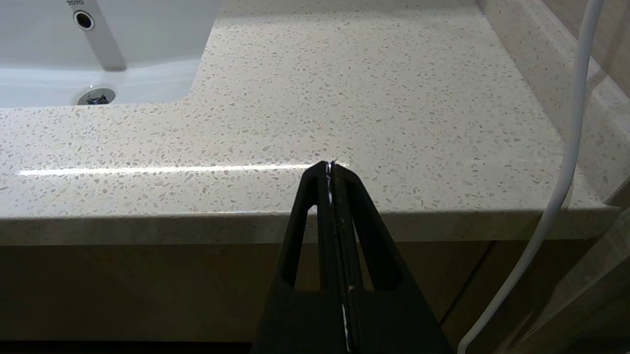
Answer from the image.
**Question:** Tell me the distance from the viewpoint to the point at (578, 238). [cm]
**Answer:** 20.7

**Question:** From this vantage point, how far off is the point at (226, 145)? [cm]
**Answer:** 22.7

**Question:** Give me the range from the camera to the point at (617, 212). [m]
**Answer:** 0.192

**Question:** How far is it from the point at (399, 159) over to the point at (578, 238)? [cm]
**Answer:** 10.6

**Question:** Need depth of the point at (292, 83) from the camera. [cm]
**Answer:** 27.6

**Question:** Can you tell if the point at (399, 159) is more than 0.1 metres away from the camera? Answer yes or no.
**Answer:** yes

